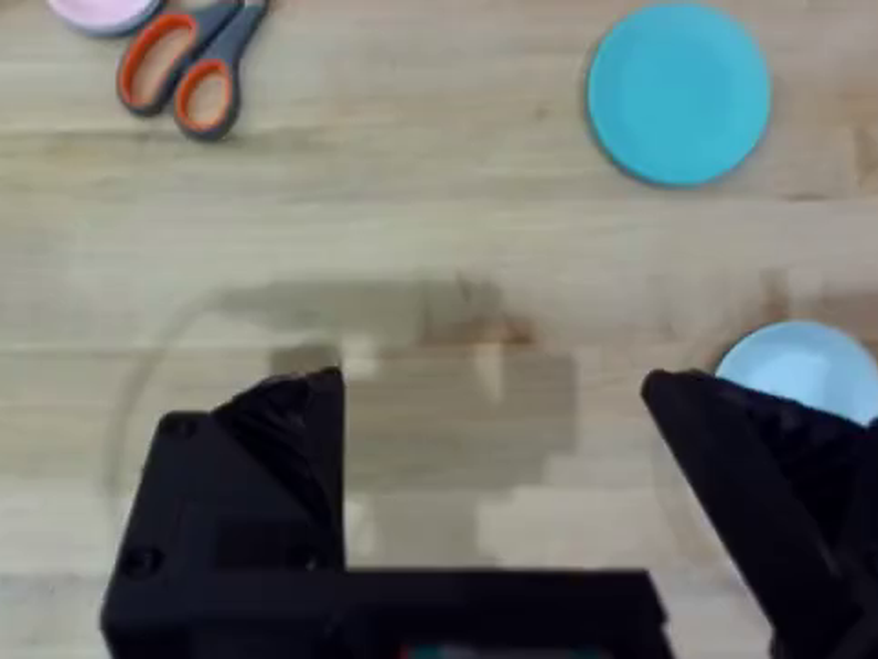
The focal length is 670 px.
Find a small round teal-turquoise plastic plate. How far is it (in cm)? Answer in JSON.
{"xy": [681, 83], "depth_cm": 42.3}
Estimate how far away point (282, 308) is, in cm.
42.4
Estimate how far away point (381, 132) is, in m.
0.427
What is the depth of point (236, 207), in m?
0.426
